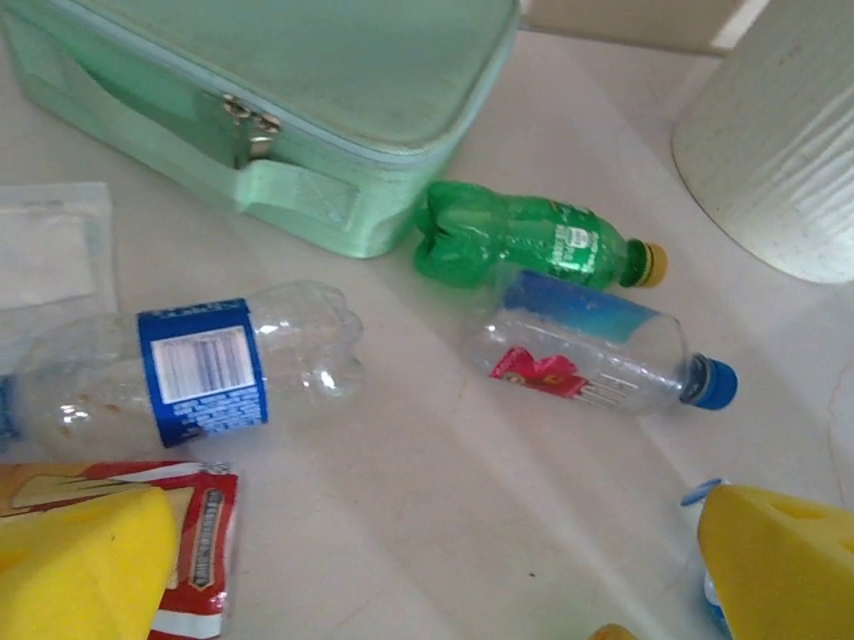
[request] Which side of the blue label located at [200, 374] do I put my fingers on to slide it farther from the gripper, right or left, in the camera view?
[reply] Right
[request] Turn the image a quarter turn counterclockwise. Which of the red snack wrapper located at [200, 542] or the blue label located at [200, 374] would then be further left?
[reply] The blue label
